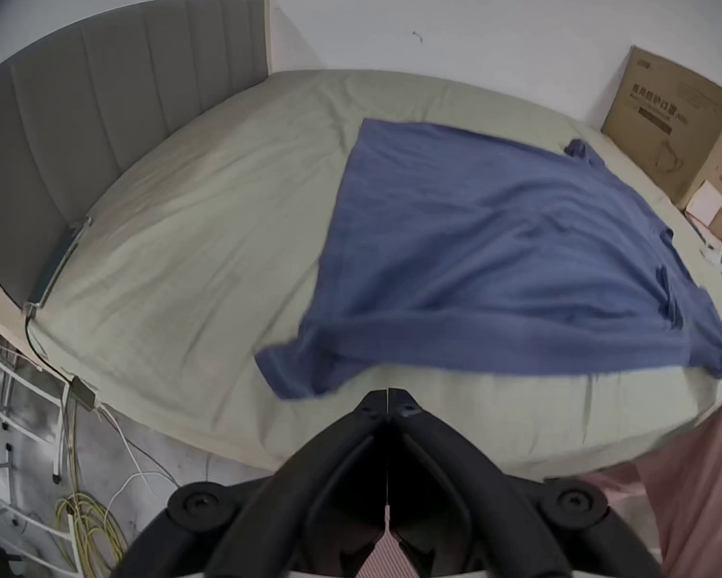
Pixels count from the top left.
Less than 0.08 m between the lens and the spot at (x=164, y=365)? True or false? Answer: False.
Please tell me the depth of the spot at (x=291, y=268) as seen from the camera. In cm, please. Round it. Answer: 23 cm.
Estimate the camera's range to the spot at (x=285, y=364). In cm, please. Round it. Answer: 18 cm.
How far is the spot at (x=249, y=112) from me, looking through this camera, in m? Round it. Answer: 0.50 m.
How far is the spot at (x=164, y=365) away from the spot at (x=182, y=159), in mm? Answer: 378 mm.
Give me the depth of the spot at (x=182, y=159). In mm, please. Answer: 375 mm.
